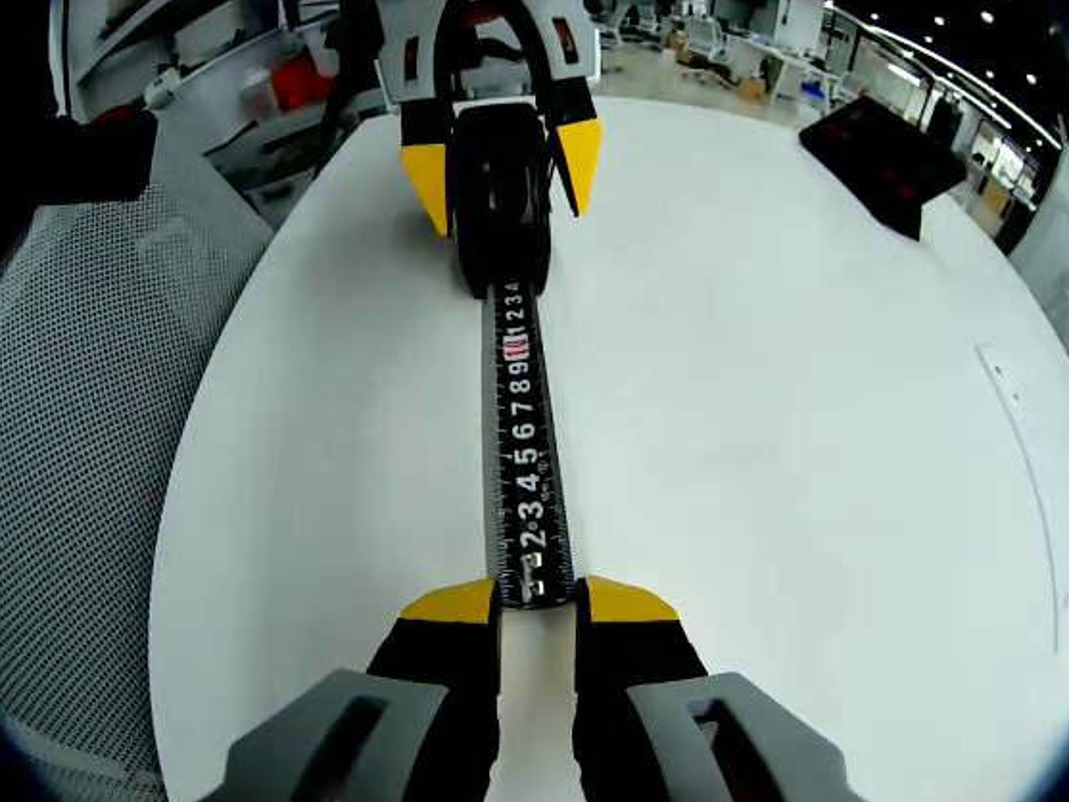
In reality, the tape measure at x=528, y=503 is 0.023 metres wide.
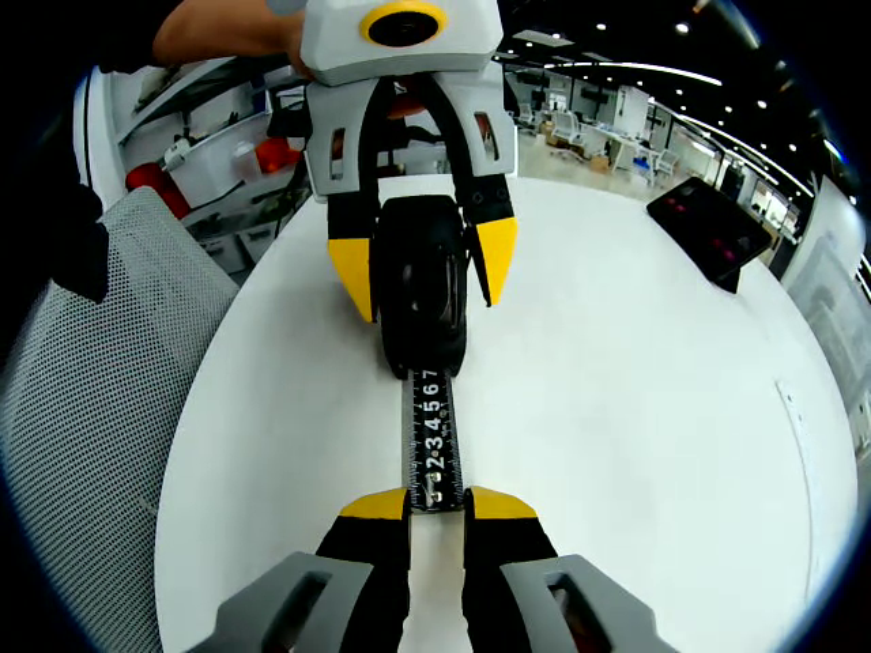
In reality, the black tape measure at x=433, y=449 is 0.022 metres wide.
